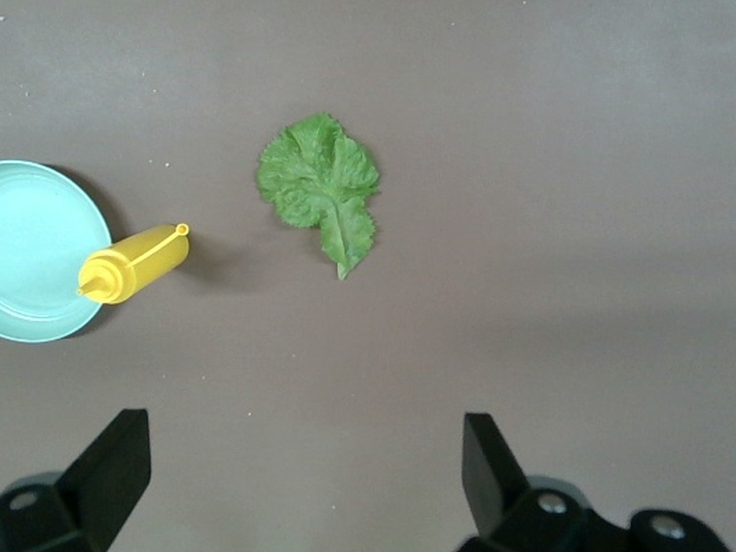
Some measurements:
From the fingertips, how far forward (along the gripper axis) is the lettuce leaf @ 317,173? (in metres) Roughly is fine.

0.40 metres

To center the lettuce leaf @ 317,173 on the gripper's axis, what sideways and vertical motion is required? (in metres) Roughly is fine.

0.02 metres to the left, 0.07 metres up

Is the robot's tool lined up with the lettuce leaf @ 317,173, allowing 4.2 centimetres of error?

no

